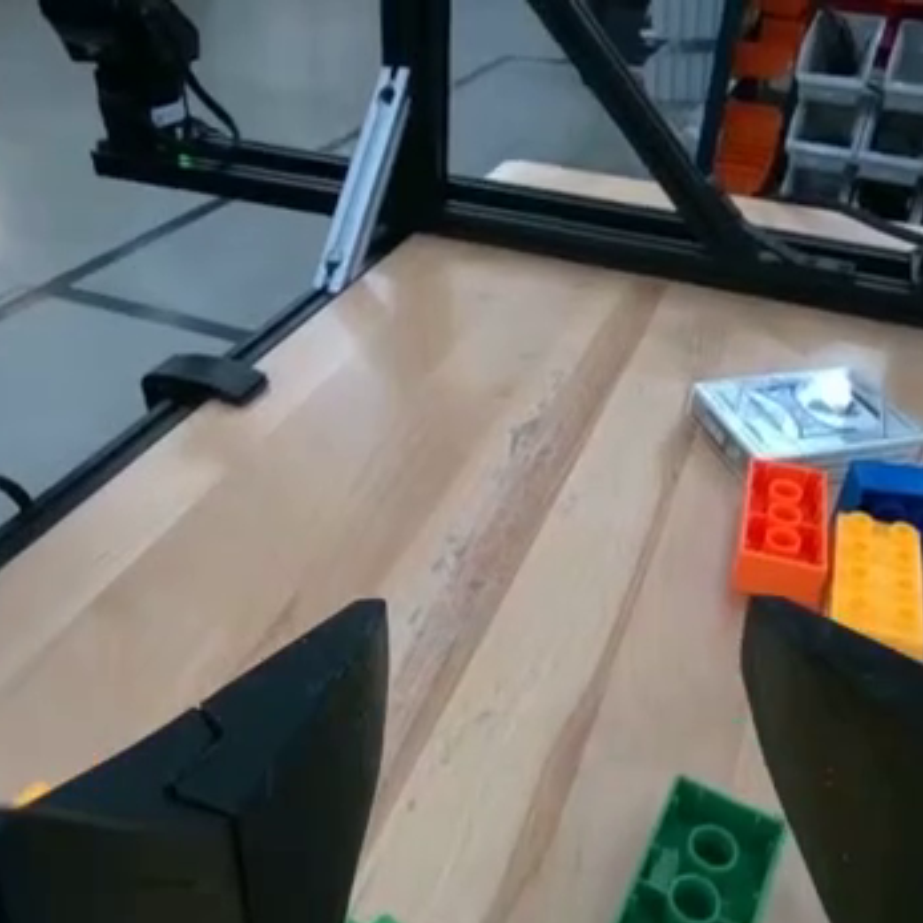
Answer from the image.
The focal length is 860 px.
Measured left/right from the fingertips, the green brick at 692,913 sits 4.4 centimetres to the right.
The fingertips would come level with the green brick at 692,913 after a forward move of 7.2 centimetres.
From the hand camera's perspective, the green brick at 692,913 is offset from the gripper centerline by 12.5 centimetres down.
